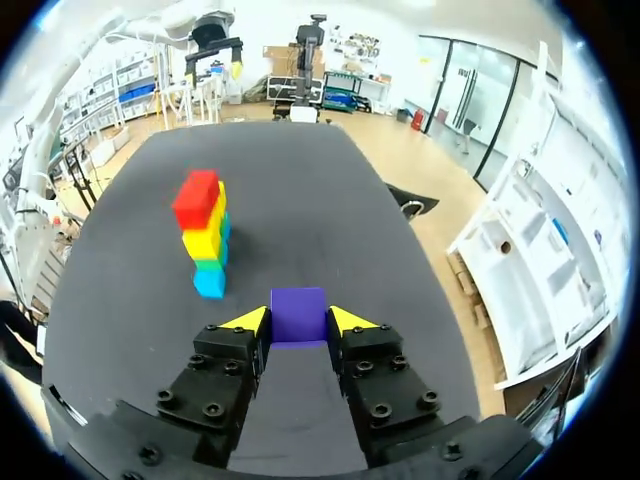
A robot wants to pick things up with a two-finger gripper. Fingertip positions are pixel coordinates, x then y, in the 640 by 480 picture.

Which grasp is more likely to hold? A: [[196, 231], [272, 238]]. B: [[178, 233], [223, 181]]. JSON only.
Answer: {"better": "B", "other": "finger_hits_object"}

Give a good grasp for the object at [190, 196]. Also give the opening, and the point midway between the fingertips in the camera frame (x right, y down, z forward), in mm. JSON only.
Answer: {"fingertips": [[172, 211], [231, 215]], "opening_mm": 71, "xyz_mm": [-110, -21, 198]}

